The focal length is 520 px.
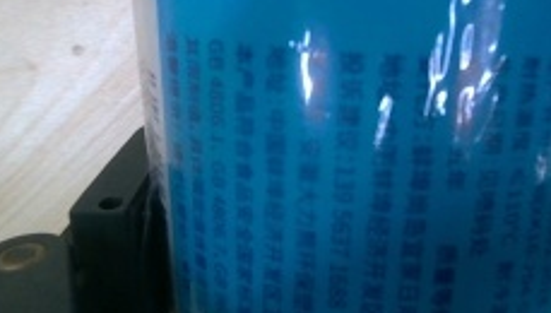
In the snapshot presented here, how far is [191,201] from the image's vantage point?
0.217 feet

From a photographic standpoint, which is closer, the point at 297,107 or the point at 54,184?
the point at 297,107

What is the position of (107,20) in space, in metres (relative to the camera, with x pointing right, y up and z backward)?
(-0.052, 0.042, -0.160)

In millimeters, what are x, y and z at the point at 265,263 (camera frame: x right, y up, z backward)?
(-1, -12, -62)

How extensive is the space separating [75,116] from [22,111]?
1.6 centimetres

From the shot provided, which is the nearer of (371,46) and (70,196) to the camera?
(371,46)

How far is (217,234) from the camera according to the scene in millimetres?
65

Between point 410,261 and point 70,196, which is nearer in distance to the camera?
point 410,261

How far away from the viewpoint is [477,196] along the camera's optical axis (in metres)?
0.056

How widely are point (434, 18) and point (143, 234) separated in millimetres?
50

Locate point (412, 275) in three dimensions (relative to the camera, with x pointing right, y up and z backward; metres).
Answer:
(0.015, -0.013, -0.059)

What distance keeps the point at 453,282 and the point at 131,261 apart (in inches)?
1.66

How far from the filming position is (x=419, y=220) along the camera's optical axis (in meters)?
0.056

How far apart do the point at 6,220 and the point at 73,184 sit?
24 millimetres

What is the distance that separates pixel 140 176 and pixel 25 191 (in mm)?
106

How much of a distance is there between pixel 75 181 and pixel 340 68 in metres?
0.138

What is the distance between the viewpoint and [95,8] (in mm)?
159

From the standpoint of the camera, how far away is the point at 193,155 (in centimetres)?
6.3

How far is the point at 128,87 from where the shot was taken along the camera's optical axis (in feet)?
0.541

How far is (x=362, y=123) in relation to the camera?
0.176ft

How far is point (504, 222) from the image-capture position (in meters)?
0.058
